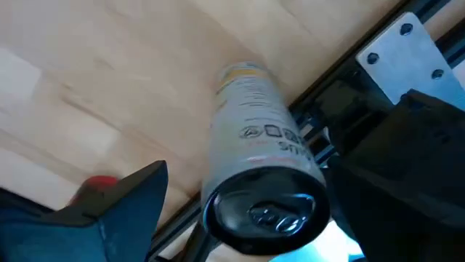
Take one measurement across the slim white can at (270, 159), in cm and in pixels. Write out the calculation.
Real size ≈ 4.9 cm
Endpoints: (208, 157), (314, 161)
Apparent size = √((314 − 208)² + (161 − 157)²) = 106 px
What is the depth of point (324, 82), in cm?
21.9
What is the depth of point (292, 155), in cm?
9.8
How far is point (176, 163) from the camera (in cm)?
28.0
